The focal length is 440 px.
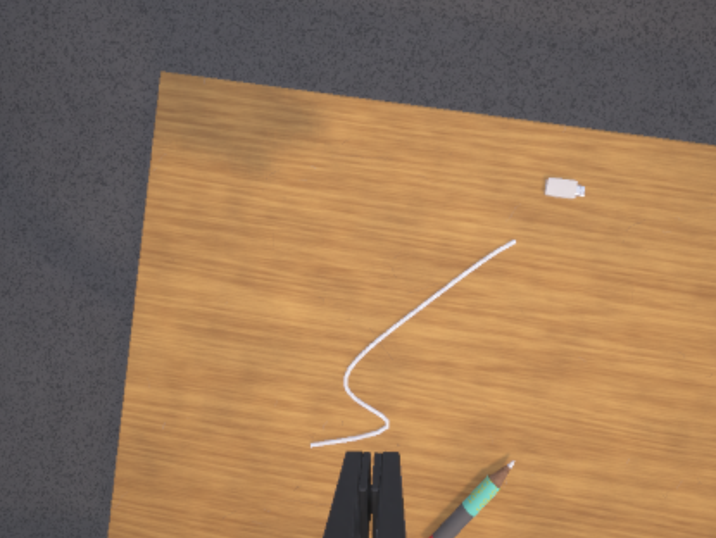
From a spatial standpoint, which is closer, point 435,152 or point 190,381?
point 435,152

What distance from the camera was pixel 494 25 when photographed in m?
1.037

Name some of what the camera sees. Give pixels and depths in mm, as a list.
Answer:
- plug [563, 188]: 336 mm
- marker [466, 511]: 351 mm

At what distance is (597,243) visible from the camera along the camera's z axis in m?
0.340

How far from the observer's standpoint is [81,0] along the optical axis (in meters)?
1.155

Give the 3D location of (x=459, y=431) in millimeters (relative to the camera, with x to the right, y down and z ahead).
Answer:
(85, 135, 361)

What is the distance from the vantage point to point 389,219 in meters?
0.359

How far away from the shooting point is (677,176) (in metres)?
0.331

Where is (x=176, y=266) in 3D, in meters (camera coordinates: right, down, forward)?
(-0.151, -0.002, 0.383)

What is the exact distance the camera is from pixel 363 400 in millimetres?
370

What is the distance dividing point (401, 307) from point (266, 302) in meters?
0.112

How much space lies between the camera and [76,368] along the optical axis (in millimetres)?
1208

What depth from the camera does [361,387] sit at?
36.9cm

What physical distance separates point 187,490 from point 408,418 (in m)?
0.201

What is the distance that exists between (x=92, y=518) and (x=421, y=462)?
49.08 inches

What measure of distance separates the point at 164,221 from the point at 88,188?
96.6 centimetres
